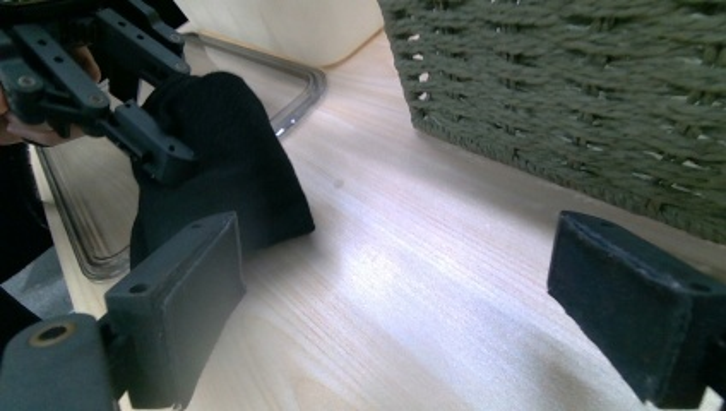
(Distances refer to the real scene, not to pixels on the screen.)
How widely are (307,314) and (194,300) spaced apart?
93 millimetres

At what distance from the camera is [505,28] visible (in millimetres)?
124

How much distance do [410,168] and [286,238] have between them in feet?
0.237

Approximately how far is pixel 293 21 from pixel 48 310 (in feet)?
4.720

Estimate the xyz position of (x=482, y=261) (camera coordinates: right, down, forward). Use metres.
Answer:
(0.048, 0.023, 0.148)

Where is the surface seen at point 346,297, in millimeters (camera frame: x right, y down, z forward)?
(-7, 40, 159)

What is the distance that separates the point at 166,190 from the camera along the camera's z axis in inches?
6.62

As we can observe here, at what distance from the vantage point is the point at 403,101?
0.227m

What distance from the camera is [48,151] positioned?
362 mm

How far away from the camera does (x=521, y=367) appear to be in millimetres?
121

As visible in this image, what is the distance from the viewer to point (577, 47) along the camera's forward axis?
0.111 m

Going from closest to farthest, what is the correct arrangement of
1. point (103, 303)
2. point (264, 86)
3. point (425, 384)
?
point (425, 384) → point (103, 303) → point (264, 86)

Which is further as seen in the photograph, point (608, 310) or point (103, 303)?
point (103, 303)

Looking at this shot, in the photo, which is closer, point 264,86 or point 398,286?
point 398,286

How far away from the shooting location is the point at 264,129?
0.170m

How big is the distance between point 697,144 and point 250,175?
156 millimetres

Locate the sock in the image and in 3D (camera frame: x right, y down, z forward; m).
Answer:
[225, 161], at (-0.061, -0.019, 0.165)

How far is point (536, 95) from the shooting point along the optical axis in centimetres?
13.4
